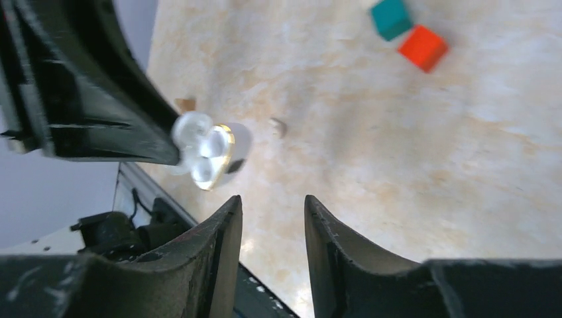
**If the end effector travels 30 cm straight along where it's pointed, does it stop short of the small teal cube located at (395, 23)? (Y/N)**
N

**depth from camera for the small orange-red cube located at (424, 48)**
The camera is separated from the small orange-red cube located at (424, 48) by 22 cm.

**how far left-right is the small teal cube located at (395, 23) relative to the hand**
Measured sideways from the fingers, the position of the small teal cube located at (395, 23) is 10 cm to the right.

